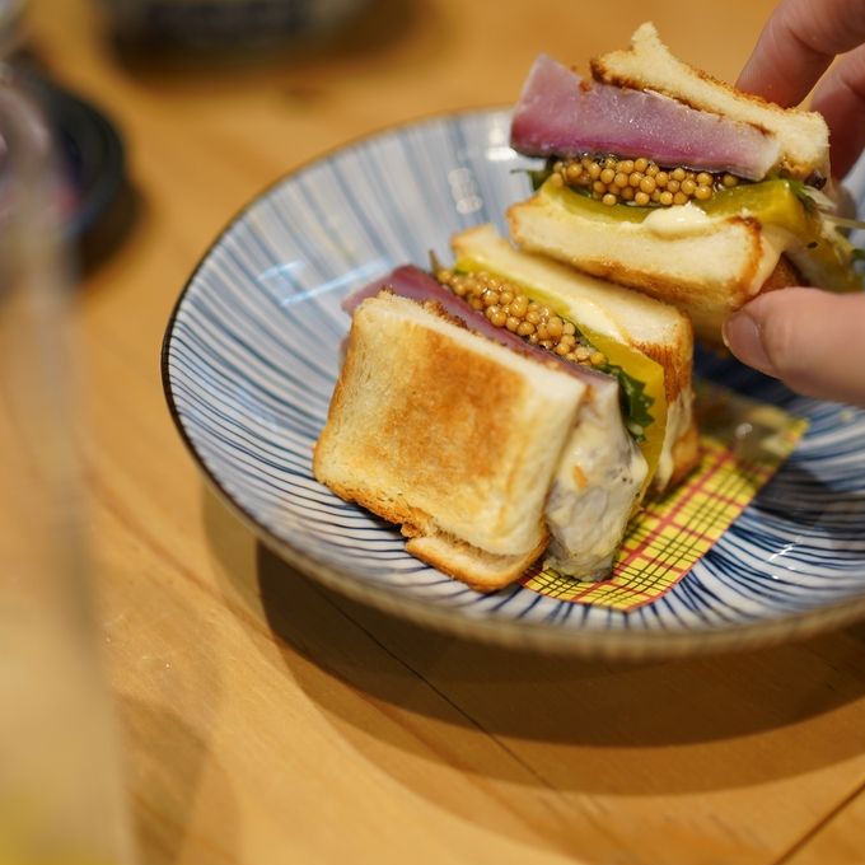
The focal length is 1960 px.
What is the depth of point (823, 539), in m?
0.41
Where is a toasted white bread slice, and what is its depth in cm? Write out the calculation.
Location: (445, 439)
Endpoints: (356, 308), (531, 561)
Apparent size = √((531 − 356)² + (561 − 308)²) = 308 px
Actual size ≈ 6.1 cm
Distance = focal length × actual size ÷ apparent size = 1960 × 6.1 ÷ 308 = 38.8 cm
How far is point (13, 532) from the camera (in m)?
0.30
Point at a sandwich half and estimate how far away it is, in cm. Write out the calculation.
Location: (500, 425)
Endpoints: (336, 387), (688, 467)
Apparent size = √((688 − 336)² + (467 − 387)²) = 361 px
Actual size ≈ 7.3 cm
Distance = focal length × actual size ÷ apparent size = 1960 × 7.3 ÷ 361 = 39.6 cm
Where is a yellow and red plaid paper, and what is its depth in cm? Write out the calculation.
Location: (691, 504)
Endpoints: (594, 603), (780, 410)
Apparent size = √((780 − 594)² + (603 − 410)²) = 268 px
Actual size ≈ 5.8 cm
Distance = focal length × actual size ÷ apparent size = 1960 × 5.8 ÷ 268 = 42.4 cm
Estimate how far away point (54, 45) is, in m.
0.65
